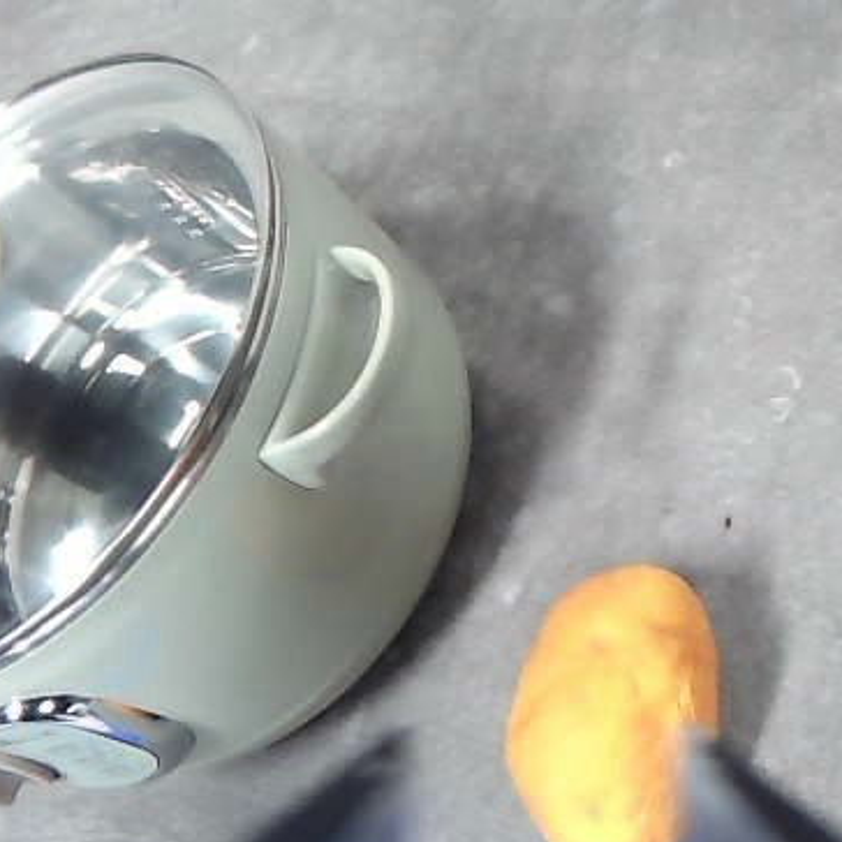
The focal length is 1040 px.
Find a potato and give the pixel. (x=611, y=720)
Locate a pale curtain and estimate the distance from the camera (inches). Not in view.
